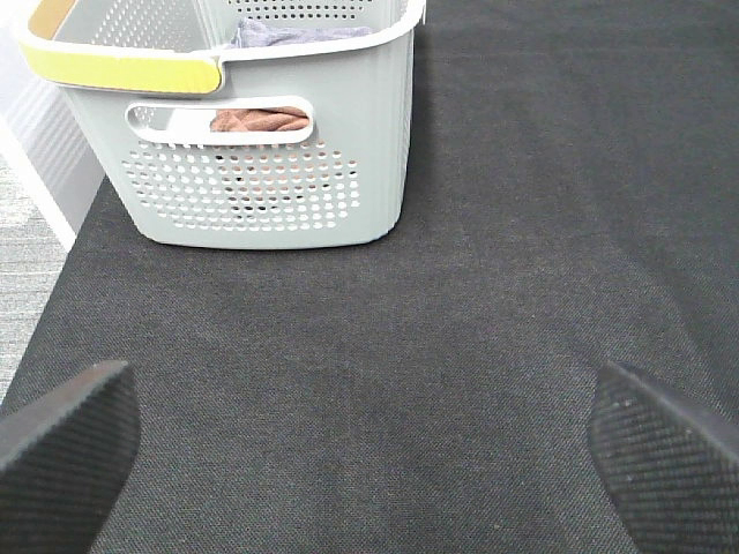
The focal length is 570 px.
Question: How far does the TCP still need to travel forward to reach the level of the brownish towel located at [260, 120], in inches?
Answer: The brownish towel located at [260, 120] is 13.8 in ahead.

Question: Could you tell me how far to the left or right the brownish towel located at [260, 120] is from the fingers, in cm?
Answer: Roughly 7.8 cm to the left for the brownish towel located at [260, 120].

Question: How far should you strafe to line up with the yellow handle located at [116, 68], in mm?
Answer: 139 mm to the left, approximately.

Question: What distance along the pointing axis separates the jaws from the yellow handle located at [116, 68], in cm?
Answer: Close to 24.3 cm.

